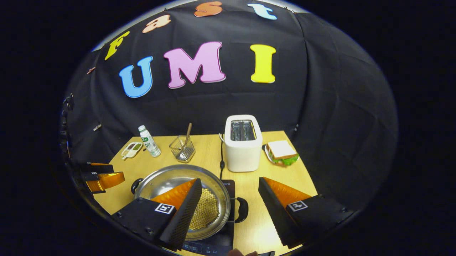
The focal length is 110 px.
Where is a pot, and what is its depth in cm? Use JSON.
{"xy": [168, 177], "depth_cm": 30.9}
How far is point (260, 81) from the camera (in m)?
0.626
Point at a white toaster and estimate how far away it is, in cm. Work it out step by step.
Pixel: (243, 139)
Endpoints: (224, 143), (262, 143)
Span in the image = 262 - 224 = 38 px
Real span ~ 11.5 cm
Distance = focal length * real span / span in the image = 110 * 11.5 / 38 = 33.3 cm
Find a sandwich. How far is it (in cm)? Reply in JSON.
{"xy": [282, 155], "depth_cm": 40.3}
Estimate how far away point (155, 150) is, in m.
0.530
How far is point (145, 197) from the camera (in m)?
0.218
